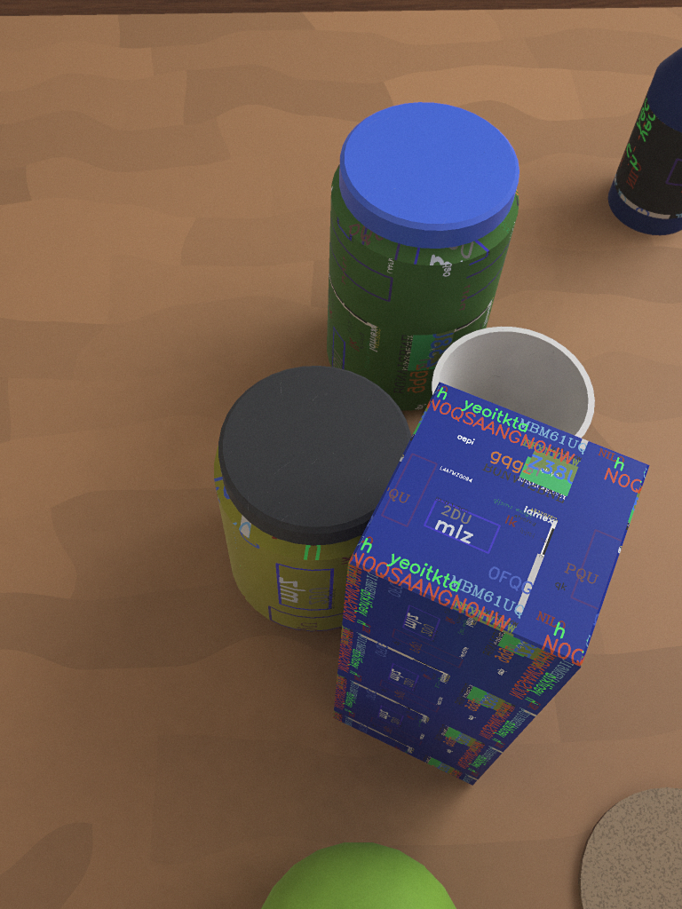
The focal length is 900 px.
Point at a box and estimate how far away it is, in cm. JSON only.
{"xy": [479, 580], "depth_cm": 25.6}
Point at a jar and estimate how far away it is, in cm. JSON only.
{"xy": [304, 486], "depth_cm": 35.4}
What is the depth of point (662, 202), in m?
0.557
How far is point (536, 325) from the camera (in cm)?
54.2
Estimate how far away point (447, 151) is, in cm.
40.5
